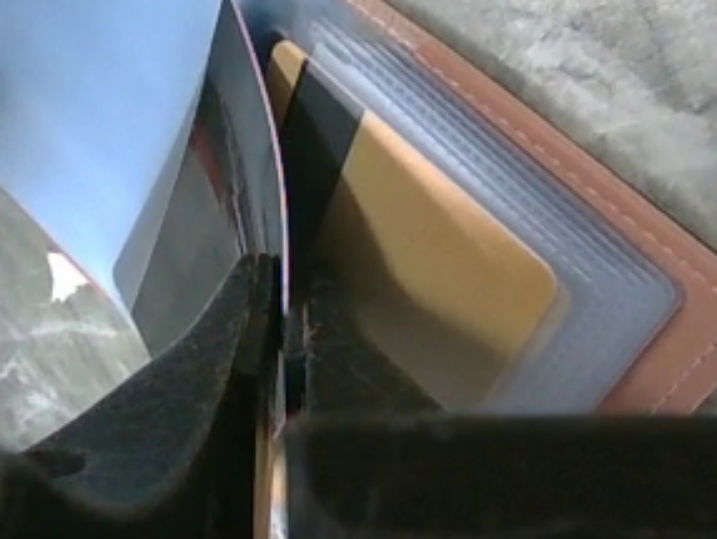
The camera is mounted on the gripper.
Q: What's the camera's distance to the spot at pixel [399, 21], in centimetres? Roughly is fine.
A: around 14 centimetres
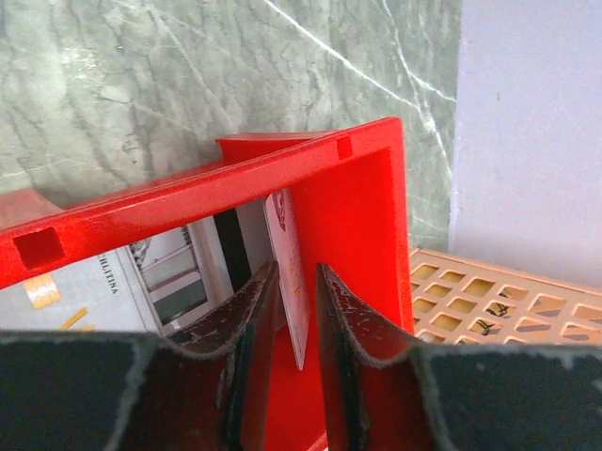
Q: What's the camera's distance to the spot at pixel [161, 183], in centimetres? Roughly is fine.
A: around 16 centimetres
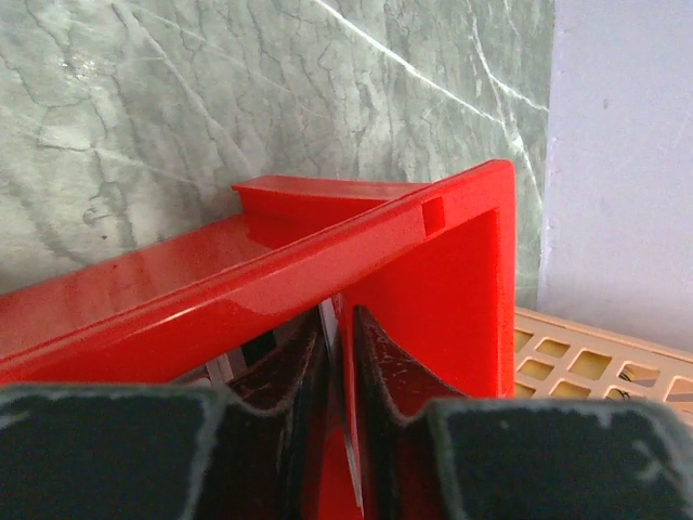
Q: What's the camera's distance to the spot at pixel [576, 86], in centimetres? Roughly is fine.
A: around 27 centimetres
